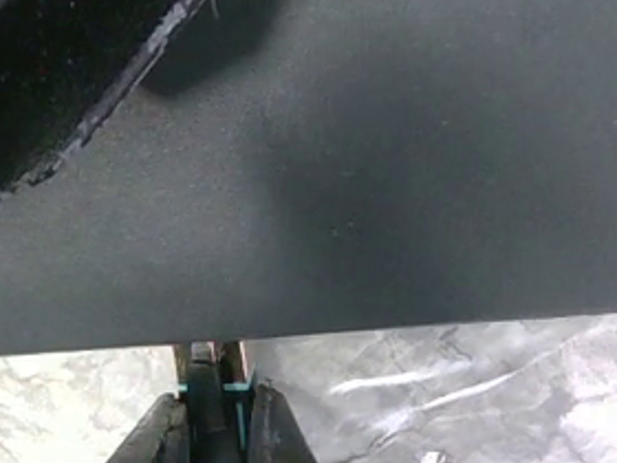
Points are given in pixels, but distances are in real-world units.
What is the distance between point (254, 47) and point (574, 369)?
7.8cm

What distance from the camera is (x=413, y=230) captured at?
0.391ft

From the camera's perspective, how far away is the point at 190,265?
12.4 cm

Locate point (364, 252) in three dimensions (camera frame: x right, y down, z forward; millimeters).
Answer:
(8, 3, 121)

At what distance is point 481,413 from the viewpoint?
15.2 centimetres

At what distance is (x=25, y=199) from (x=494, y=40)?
6.7 cm

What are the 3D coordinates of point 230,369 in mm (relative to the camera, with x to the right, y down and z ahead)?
(-13, 23, 142)

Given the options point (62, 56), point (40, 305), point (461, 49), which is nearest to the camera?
point (62, 56)

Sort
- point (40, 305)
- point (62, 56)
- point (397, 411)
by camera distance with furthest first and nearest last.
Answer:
point (397, 411)
point (40, 305)
point (62, 56)

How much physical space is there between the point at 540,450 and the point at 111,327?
79 mm

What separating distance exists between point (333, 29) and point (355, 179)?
20 mm

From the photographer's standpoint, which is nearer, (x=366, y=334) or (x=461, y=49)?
(x=461, y=49)

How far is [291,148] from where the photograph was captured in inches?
4.56

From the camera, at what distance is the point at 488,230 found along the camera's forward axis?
0.12 meters

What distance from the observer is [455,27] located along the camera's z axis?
0.356 feet

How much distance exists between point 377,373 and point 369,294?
0.03 m

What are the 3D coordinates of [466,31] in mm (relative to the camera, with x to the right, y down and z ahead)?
(19, -24, 109)

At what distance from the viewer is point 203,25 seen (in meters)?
0.11

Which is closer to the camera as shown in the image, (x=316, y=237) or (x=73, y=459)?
(x=316, y=237)

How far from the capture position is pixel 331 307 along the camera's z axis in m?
0.12

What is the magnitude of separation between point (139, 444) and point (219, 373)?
0.105 ft

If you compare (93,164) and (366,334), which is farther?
(366,334)

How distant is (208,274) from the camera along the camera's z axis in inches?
4.89
